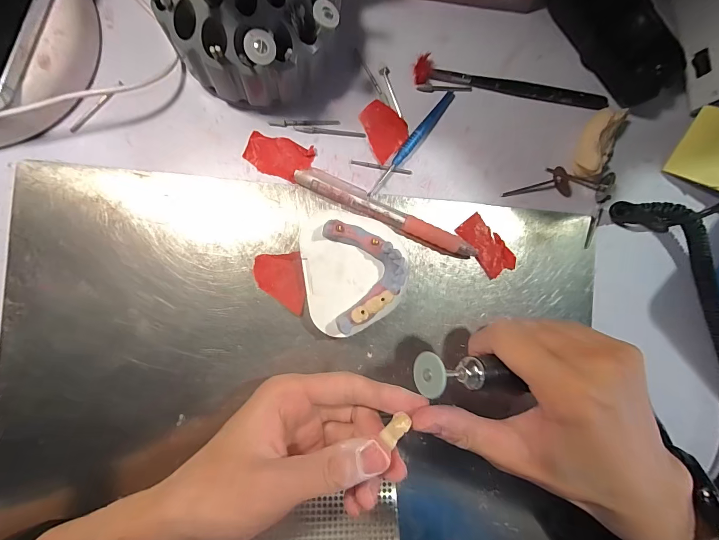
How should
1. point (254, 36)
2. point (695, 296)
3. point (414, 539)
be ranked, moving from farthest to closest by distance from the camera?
point (695, 296) → point (414, 539) → point (254, 36)

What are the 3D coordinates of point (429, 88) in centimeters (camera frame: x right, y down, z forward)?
(5.0, -13.0, 24.7)

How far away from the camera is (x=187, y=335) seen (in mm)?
221

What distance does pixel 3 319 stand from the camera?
0.687 feet

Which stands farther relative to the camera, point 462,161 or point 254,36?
point 462,161

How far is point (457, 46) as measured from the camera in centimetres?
25.3

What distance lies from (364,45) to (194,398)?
26.6 cm

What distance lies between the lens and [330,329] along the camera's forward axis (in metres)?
0.220

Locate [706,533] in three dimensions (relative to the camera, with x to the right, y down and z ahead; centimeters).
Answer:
(18.7, 14.2, 18.5)

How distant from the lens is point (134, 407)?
0.217 metres

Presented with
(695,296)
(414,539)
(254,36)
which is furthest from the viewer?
(695,296)

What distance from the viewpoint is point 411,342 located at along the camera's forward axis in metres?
0.240

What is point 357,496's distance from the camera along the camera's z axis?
17.3 centimetres

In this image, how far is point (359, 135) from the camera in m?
0.241

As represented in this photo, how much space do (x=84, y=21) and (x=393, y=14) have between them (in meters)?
0.198

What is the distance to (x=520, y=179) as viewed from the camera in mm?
257

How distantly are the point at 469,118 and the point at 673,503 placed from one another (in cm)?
26.0

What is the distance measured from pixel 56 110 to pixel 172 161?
0.232ft

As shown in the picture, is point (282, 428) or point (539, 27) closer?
point (282, 428)

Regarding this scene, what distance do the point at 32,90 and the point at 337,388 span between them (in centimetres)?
23.9

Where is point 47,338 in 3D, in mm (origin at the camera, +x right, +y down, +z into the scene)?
(-193, 42, 212)

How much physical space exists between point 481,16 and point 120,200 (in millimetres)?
286

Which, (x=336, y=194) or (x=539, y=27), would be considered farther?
(x=539, y=27)
